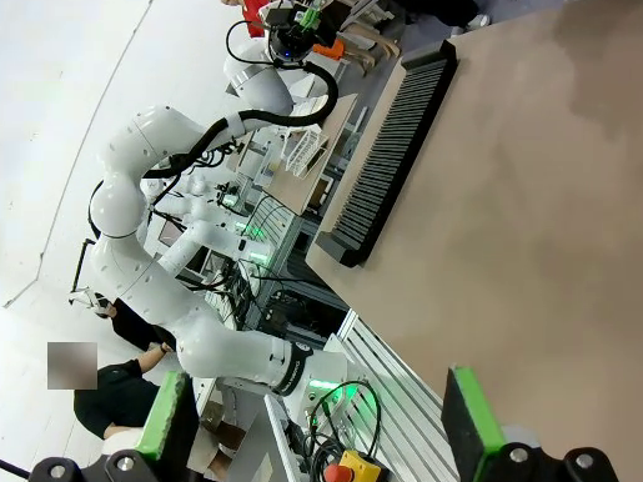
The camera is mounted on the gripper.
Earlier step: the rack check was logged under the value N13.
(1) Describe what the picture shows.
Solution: A tilted view from a gripper shows a brown tabletop with a long black slotted rack on it, a white robot arm alongside, and people and more equipment in the background.
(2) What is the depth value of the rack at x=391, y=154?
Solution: 0.87 m
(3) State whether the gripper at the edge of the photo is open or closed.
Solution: Open, with its fingers apart
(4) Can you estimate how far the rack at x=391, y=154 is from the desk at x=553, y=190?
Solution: 0.43 m
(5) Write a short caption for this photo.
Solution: White robot arms stand beside brown-topped tables in a busy workspace.
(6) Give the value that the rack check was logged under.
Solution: The rack check was logged under N13.
